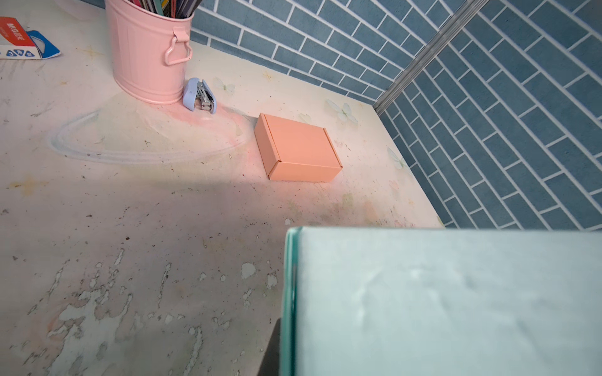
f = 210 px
How long is the orange box seen at (298,152) from one end to the other?
16.7 centimetres.
how far apart the small stapler seen at (197,90) and the orange box seen at (298,152)
18.9 centimetres.
Depth of the small stapler seen at (197,90) from the viewer?
34.5 centimetres.
